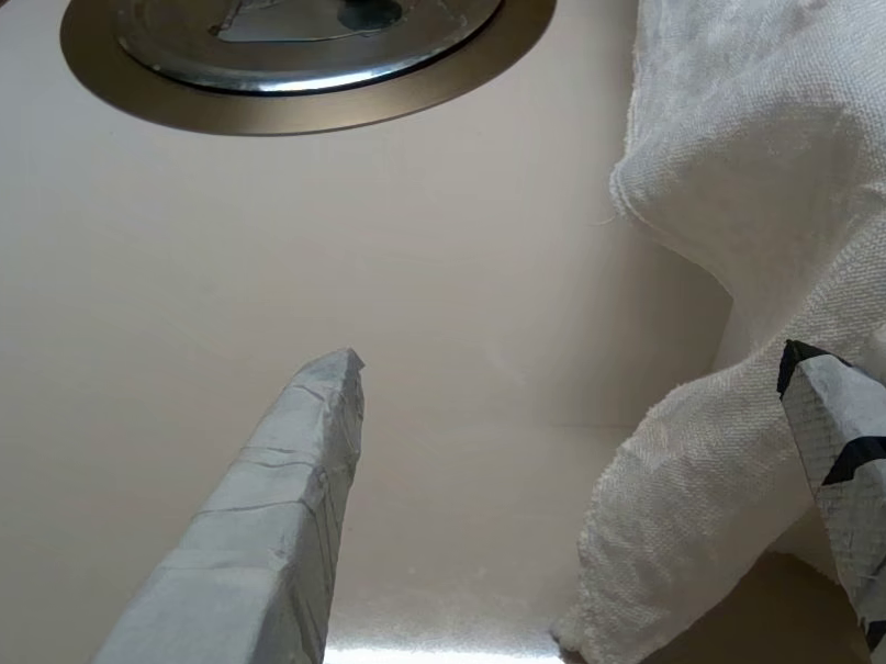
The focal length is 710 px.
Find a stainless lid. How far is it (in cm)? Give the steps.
Location: (232, 45)
Edges: (122, 47), (456, 47)
Span in the image = 456 - 122 = 334 px
Actual span ≈ 19.4 cm
Depth = focal length · actual span / span in the image = 710 · 19.4 / 334 = 41.2 cm
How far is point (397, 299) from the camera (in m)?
0.30
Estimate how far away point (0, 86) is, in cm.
40.3
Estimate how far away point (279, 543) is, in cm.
8.0
